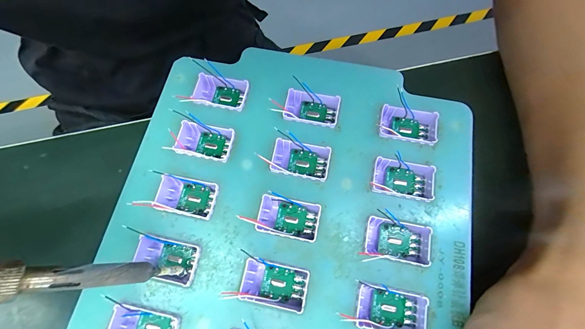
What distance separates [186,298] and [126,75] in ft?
1.086

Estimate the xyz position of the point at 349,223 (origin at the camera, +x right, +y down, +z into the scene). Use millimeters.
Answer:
(29, 30, 133)

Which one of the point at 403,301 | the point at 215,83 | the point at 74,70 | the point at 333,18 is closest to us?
the point at 403,301

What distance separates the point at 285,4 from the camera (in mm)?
1781

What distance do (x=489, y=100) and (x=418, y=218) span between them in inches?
4.90

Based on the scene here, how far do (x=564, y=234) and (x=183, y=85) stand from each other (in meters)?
0.208

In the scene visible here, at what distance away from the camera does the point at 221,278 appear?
0.127 m

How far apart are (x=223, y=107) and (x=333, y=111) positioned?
6.5 centimetres

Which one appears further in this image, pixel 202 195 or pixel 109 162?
pixel 109 162

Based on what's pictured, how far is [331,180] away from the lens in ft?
0.461

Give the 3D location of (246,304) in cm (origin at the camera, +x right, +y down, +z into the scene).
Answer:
(-2.1, 6.5, 12.2)

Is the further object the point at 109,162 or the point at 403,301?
the point at 109,162

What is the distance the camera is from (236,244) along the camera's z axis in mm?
131

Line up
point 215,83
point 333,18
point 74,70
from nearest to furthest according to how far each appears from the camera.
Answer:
point 215,83 → point 74,70 → point 333,18

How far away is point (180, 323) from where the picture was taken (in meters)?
0.121

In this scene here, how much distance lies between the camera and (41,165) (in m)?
0.178

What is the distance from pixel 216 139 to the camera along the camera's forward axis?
0.156 metres

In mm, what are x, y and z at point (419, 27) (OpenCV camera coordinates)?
(537, -579, 1112)

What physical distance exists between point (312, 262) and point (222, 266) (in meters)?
0.044

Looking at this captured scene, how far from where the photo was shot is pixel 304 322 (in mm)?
120

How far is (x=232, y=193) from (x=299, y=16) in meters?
1.910

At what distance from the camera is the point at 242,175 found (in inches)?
5.62

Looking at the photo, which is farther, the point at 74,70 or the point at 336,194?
the point at 74,70
